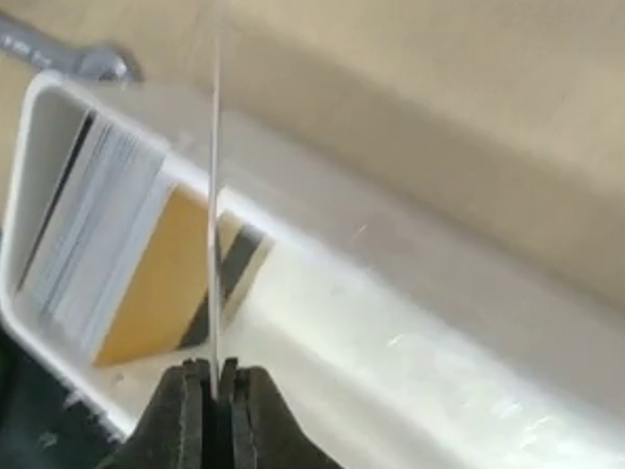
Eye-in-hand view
So how far away from us is the surface at [571, 329] in this picture in inches? Round it.
Answer: 10 in
From where this photo was taken, how far away is the surface at [371, 409] in inches? Round it.
Answer: 12 in
Find the distance between the surface at [230, 64] and the camera. Report lengths in inches. Round it.
Answer: 13 in
What is the direct line distance between the surface at [426, 253] and the surface at [230, 64] in inches? Round it.
Answer: 4 in
How far from the surface at [371, 409] is the surface at [478, 322] in inches? Round it.
Answer: 3 in
Compute the norm of the vector from the surface at [571, 329] to the surface at [167, 343]. Report lengths in inches. Round it.
Answer: 5 in
